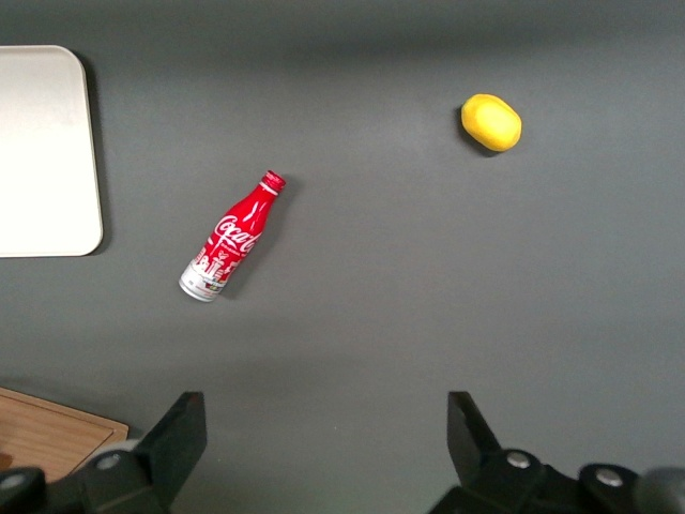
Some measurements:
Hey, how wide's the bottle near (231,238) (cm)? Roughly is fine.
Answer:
About 5 centimeters, judging by the image.
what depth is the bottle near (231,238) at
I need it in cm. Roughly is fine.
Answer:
52 centimeters.
